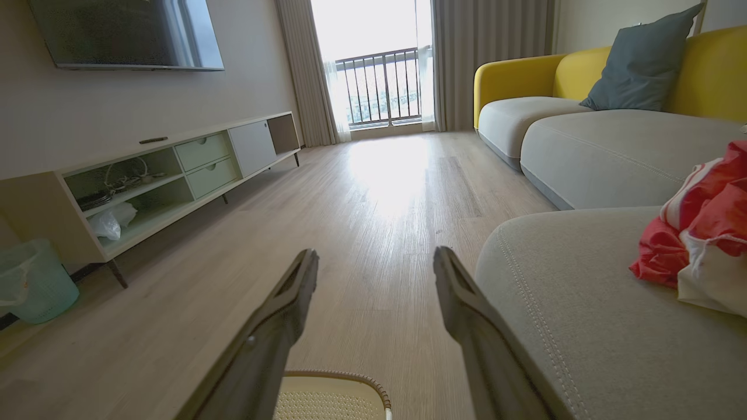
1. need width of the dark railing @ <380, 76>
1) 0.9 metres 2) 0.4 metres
1
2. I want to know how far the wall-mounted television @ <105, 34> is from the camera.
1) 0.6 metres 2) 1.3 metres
2
